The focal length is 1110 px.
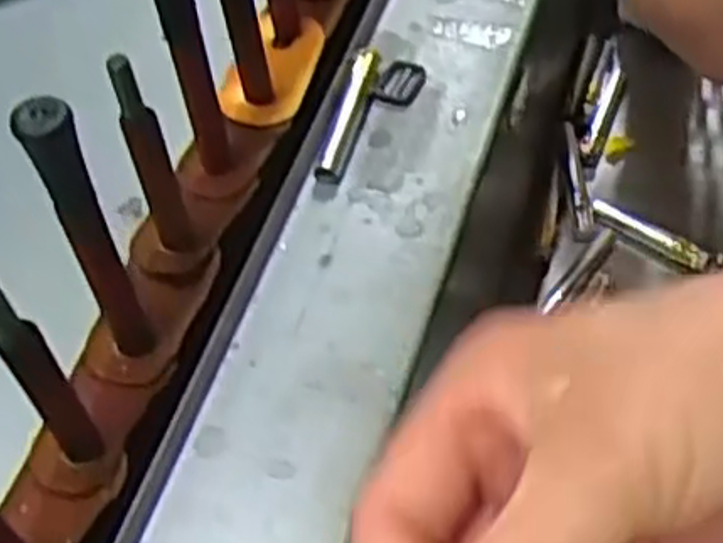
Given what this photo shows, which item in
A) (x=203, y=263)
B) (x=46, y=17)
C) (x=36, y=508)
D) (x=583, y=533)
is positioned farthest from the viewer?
(x=46, y=17)

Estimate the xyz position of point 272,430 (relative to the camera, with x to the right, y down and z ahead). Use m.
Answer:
(-0.041, 0.073, 0.517)

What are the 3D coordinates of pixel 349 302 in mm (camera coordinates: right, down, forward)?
(-6, 15, 554)

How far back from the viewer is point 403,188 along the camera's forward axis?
58.9 cm

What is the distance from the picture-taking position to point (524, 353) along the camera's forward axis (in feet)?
0.82

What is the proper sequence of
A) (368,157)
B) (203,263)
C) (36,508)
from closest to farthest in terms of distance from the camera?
(36,508) < (203,263) < (368,157)

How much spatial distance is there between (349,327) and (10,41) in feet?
1.19

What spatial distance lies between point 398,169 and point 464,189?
37 millimetres

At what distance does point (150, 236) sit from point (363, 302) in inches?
4.20

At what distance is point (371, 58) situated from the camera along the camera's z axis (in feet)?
2.06

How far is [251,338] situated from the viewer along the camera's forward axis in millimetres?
549

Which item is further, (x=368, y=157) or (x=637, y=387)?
(x=368, y=157)

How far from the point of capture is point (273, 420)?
1.706 feet

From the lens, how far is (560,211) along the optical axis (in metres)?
0.77

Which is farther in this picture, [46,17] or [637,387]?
[46,17]

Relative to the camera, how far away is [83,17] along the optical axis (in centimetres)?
72.8

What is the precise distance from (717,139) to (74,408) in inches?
23.30

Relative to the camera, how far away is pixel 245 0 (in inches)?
21.32

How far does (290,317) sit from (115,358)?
8.8 cm

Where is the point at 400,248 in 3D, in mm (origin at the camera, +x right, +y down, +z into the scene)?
(20, -12, 571)

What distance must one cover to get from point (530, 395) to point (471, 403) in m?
0.01

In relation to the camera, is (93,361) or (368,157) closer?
(93,361)

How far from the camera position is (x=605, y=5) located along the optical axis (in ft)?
2.83
